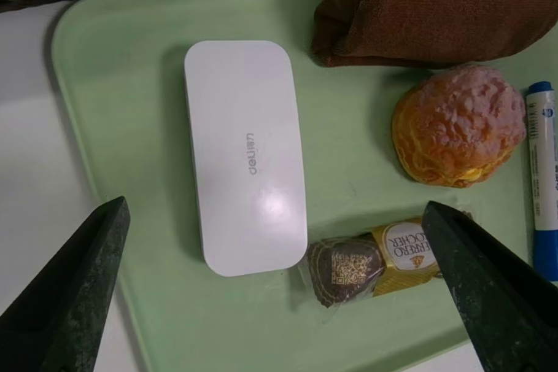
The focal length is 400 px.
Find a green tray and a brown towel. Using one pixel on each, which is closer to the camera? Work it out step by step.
Green tray: at (248, 361), depth ~ 25.0 cm
Brown towel: at (393, 32), depth ~ 21.2 cm
Comparison: 21.2 < 25.0
Answer: brown towel
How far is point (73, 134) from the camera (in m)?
0.23
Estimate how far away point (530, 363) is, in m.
0.08
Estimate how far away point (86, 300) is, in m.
0.09
